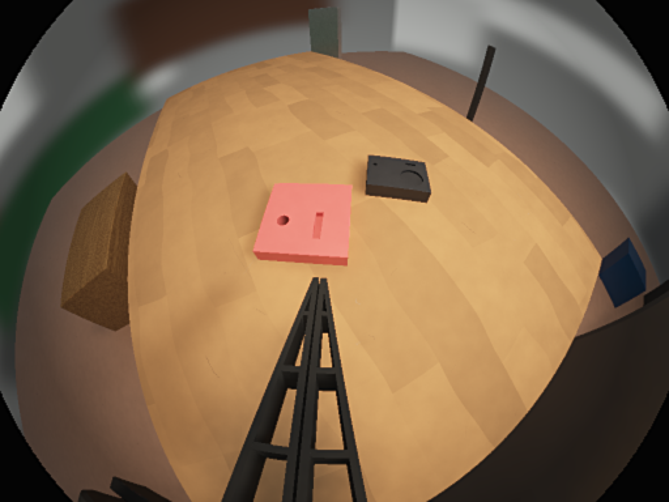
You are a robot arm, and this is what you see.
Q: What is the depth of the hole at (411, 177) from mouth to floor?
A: 4 mm
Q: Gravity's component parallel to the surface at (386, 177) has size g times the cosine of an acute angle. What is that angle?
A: 90°
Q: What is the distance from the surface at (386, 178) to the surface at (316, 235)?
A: 118 mm
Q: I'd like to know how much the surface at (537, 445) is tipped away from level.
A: 90°
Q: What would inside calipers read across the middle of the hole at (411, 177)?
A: 32 mm
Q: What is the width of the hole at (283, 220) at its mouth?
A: 14 mm
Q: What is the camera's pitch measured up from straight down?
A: 30°
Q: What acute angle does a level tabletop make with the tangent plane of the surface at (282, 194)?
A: 0°
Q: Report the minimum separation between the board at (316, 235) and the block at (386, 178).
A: 18 mm
